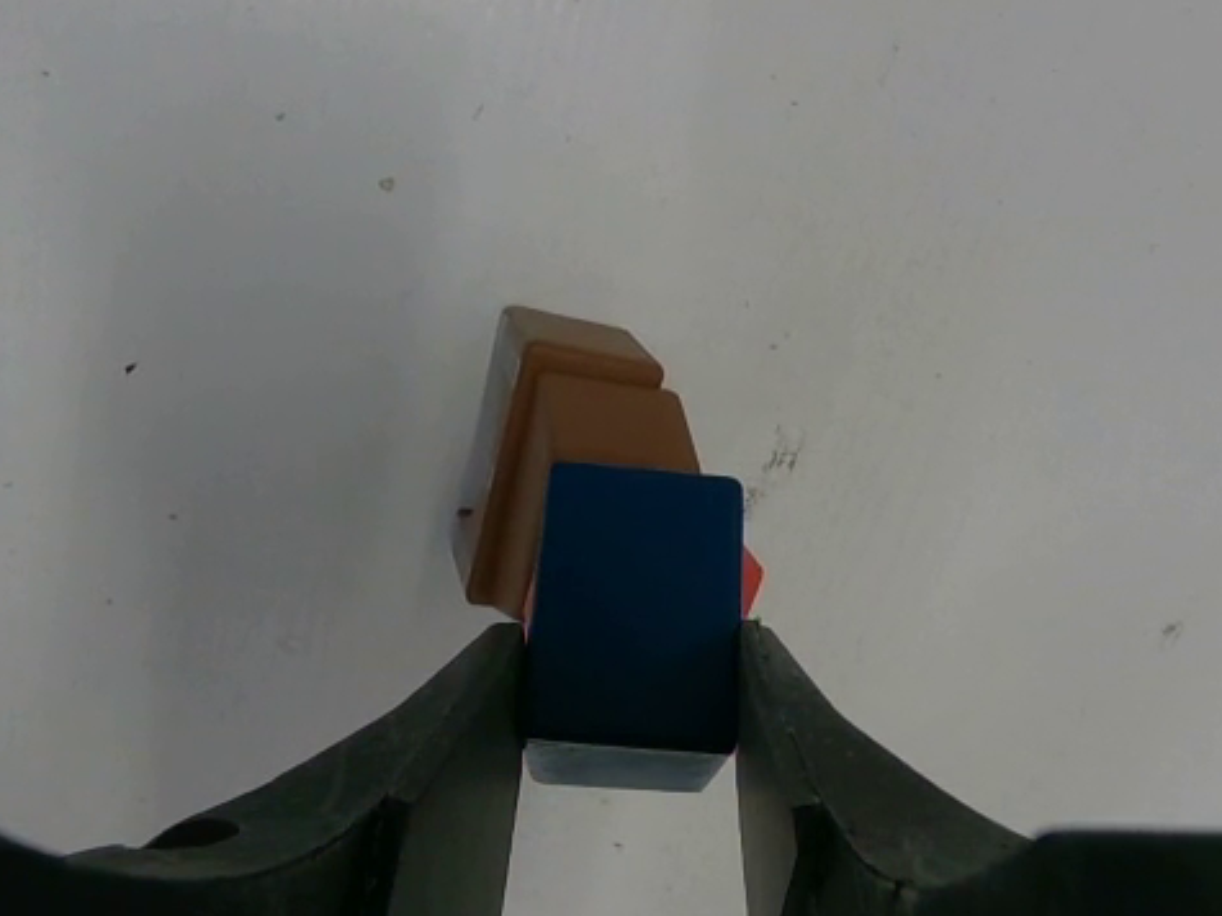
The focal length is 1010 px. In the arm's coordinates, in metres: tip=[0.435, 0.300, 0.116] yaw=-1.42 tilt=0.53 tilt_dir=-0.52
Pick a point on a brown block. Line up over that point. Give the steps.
Brown block: at (585, 420)
Spot straight below the gripper: (628, 647)
Error right in the image ≈ 0.008 m (measured parallel to the ground, though from here the point appears left of the landing spot)
Error up in the image ≈ 0.015 m
Image right, in the arm's axes = (cos(yaw), sin(yaw)) = (cos(-1.42), sin(-1.42)) = (0.150, -0.989)
Image up, in the arm's axes = (-sin(yaw), cos(yaw)) = (0.989, 0.150)
Move = error right × image right + error up × image up = 0.008 × (0.150, -0.989) + 0.015 × (0.989, 0.150) = (0.016, -0.006) m
New position = tip + move = (0.435, 0.300) + (0.016, -0.006) = (0.451, 0.294) m
Distance to move = √(0.016² + (-0.006)²) = 0.017 m
Already lined up (within 0.02 m)? 0.017 < 0.02, so yes
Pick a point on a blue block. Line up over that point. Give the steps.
Blue block: at (636, 613)
Spot straight below the gripper: (628, 647)
Error right in the image ≈ -0.001 m
Error up in the image ≈ 0.008 m
Image right, in the arm's axes = (cos(yaw), sin(yaw)) = (cos(-1.42), sin(-1.42)) = (0.150, -0.989)
Image up, in the arm's axes = (-sin(yaw), cos(yaw)) = (0.989, 0.150)
Move = error right × image right + error up × image up = -0.001 × (0.150, -0.989) + 0.008 × (0.989, 0.150) = (0.008, 0.002) m
New position = tip + move = (0.435, 0.300) + (0.008, 0.002) = (0.443, 0.302) m
Distance to move = √(0.008² + 0.002²) = 0.008 m
Already lined up (within 0.02 m)? 0.008 < 0.02, so yes
